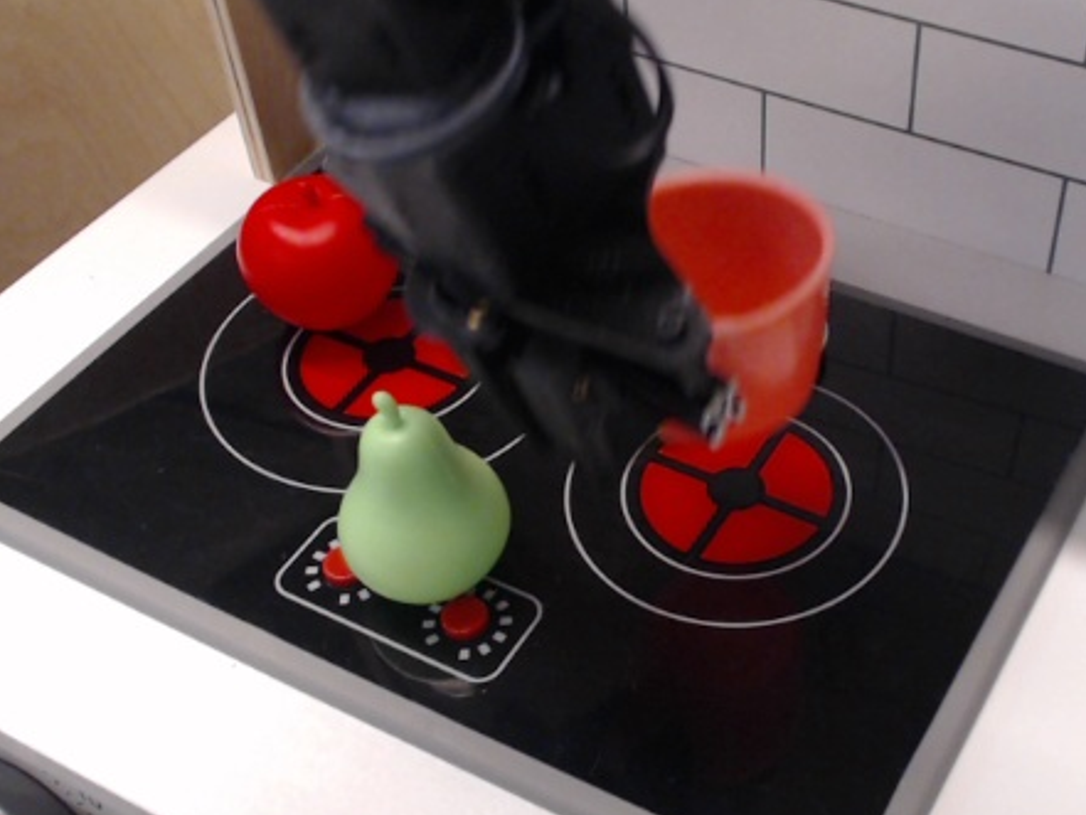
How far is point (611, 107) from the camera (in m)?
0.274
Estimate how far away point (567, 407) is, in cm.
29.3
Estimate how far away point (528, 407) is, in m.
0.339
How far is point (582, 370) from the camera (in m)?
0.287
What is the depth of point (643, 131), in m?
0.284
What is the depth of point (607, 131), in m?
0.276
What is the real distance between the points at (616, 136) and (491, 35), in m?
0.038
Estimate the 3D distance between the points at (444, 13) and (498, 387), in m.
0.109
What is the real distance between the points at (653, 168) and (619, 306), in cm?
3.4
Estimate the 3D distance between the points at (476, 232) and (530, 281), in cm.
1.9
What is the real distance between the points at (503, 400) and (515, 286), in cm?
5.8
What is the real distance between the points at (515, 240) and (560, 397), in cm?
3.5
